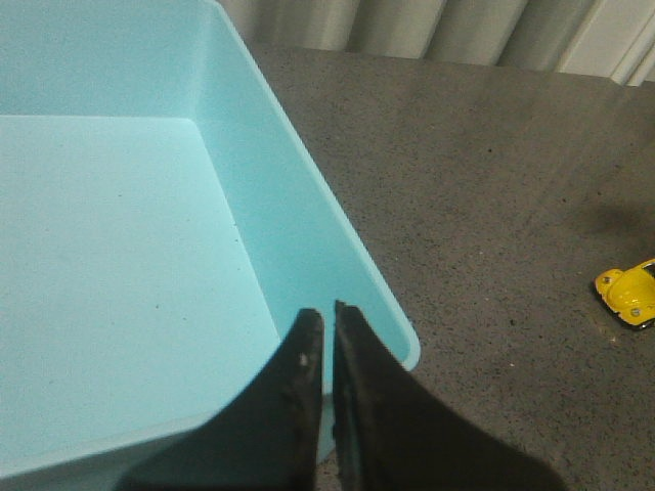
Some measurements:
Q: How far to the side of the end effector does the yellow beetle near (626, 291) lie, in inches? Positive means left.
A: -9.2
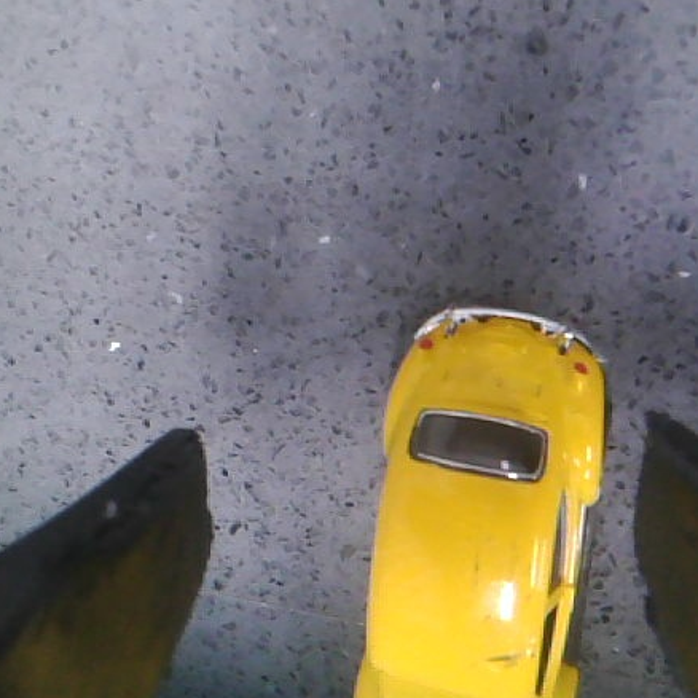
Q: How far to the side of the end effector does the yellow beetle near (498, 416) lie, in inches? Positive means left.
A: -0.6
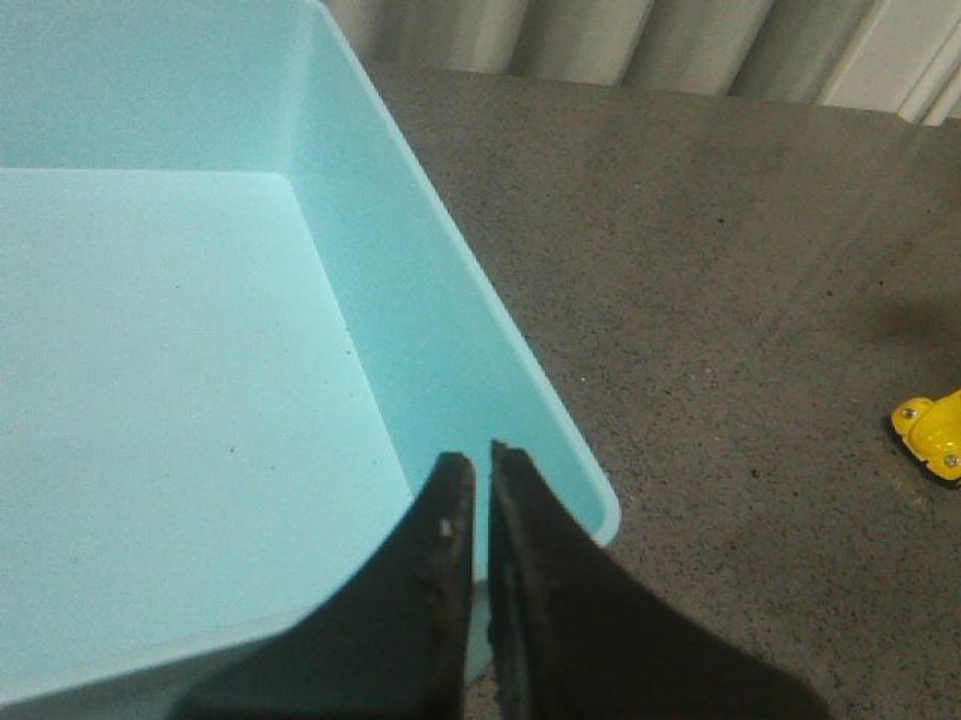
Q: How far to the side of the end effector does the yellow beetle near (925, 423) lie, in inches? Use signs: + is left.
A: -9.3
